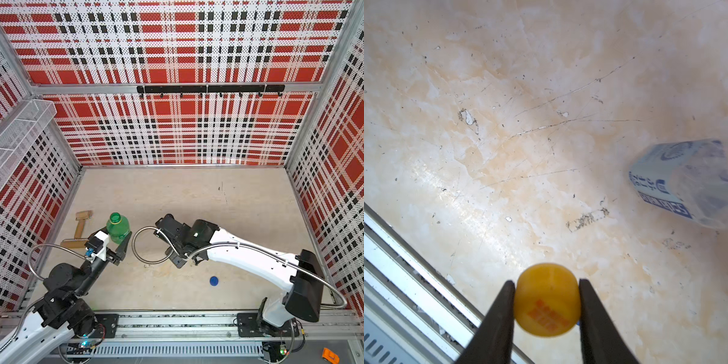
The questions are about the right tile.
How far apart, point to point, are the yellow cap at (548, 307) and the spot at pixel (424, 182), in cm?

23

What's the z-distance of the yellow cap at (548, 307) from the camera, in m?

0.08

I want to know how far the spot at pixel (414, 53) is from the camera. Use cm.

24

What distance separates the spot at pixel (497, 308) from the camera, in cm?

8

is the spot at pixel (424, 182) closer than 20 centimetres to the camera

no

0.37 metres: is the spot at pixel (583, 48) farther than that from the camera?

no

